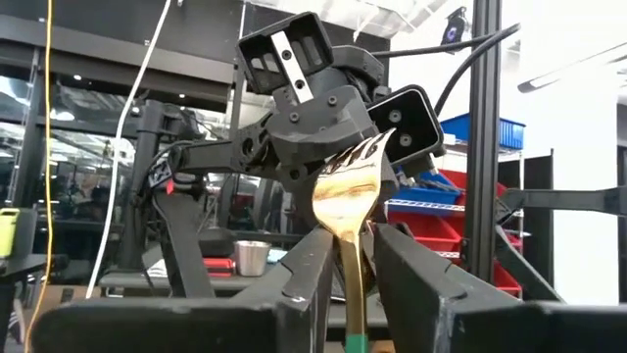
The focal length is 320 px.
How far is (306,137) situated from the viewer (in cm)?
17.8

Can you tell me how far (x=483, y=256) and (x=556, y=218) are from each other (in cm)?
239.5

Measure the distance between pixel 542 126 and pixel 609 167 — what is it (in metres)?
0.474

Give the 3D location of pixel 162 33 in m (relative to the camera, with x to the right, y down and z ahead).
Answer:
(-1.338, -1.266, 2.729)

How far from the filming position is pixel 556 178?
209.1cm

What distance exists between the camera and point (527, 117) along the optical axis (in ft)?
7.508

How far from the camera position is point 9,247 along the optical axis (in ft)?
5.375

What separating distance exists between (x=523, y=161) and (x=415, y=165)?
254.7 cm

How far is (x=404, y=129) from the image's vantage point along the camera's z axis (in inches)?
9.09

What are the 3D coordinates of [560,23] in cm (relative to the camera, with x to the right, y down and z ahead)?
(162.8, -104.2, 208.7)

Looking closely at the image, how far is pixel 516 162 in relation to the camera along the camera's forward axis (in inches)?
93.84

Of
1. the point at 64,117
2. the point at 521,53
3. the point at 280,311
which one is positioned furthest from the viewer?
the point at 64,117

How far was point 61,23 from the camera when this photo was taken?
8.041 feet

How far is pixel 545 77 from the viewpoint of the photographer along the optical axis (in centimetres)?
207.6

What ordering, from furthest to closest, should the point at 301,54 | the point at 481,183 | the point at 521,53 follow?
the point at 521,53
the point at 481,183
the point at 301,54

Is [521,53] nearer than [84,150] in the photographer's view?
Yes

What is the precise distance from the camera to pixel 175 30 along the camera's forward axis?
9.077 feet

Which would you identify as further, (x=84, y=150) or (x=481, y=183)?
(x=84, y=150)

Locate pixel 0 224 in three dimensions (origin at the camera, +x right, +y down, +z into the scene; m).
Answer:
(-1.652, 0.231, 1.645)

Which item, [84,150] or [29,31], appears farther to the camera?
[84,150]

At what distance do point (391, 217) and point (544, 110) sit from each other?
52.48 inches

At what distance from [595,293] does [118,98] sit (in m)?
4.006

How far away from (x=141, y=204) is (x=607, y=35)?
100.64 inches
